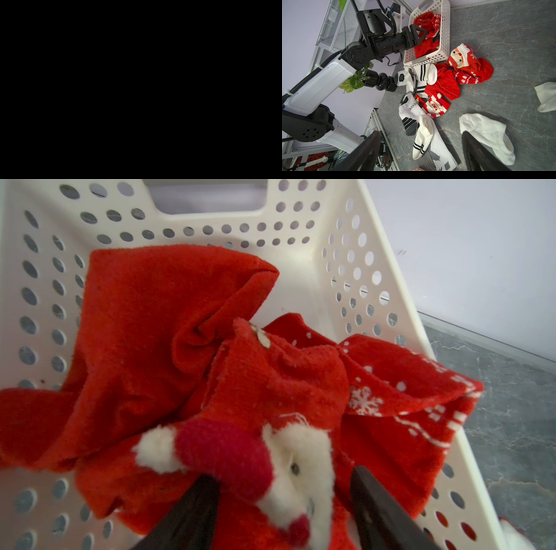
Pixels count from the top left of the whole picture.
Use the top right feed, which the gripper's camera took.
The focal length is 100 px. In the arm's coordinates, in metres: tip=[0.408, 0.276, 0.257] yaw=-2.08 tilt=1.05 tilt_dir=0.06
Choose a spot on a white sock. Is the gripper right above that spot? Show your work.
White sock: at (486, 133)
Going straight down, the gripper lands at: (479, 127)
Gap right in the image ≈ 0.012 m
Gap up in the image ≈ -0.012 m
Image right, in the arm's axes = (cos(yaw), sin(yaw)) = (cos(-2.08), sin(-2.08)) = (-0.487, -0.873)
Image up, in the arm's axes = (-sin(yaw), cos(yaw)) = (0.873, -0.487)
Move = gap right × image right + gap up × image up = 0.012 × (-0.487, -0.873) + (-0.012) × (0.873, -0.487) = (-0.016, -0.005) m
Goal = tip + move = (0.408, 0.276) + (-0.016, -0.005) = (0.392, 0.271) m
Distance to move = √((-0.016)² + (-0.005)²) = 0.017 m
Lined up (within 0.02 m)? 0.017 < 0.02, so yes
